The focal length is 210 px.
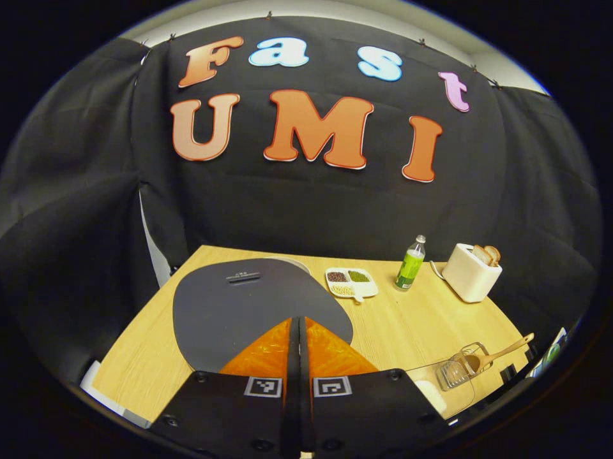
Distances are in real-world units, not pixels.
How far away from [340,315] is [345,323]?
0.055ft

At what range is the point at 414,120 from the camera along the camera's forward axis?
59.6cm

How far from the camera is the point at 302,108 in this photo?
0.591m

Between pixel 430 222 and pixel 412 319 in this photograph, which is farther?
pixel 430 222

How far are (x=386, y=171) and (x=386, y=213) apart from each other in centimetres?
18.8

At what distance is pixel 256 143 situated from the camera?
0.648 metres

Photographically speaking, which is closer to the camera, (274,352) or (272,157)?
(274,352)

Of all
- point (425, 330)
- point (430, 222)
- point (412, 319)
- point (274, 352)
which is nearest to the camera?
point (274, 352)

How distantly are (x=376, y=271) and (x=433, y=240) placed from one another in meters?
0.352

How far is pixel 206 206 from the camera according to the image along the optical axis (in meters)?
0.759

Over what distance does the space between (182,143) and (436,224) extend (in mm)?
1129

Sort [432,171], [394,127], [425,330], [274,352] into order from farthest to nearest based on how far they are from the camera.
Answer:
[432,171] > [394,127] > [425,330] > [274,352]

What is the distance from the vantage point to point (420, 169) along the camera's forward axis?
67.8 centimetres

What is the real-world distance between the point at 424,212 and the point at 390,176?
9.34 inches

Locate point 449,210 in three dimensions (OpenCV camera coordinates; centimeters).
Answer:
(63.1, -10.0, 73.9)

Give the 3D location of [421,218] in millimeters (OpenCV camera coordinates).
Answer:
(482, -52, 761)

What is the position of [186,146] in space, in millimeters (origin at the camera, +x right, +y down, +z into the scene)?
(-468, -380, 647)

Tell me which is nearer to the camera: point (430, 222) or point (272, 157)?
point (272, 157)

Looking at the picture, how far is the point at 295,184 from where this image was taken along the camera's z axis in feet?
2.350

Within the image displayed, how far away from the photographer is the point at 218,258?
709 mm

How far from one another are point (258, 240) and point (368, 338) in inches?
23.28

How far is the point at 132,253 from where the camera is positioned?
2.369 ft

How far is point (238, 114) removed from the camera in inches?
23.49
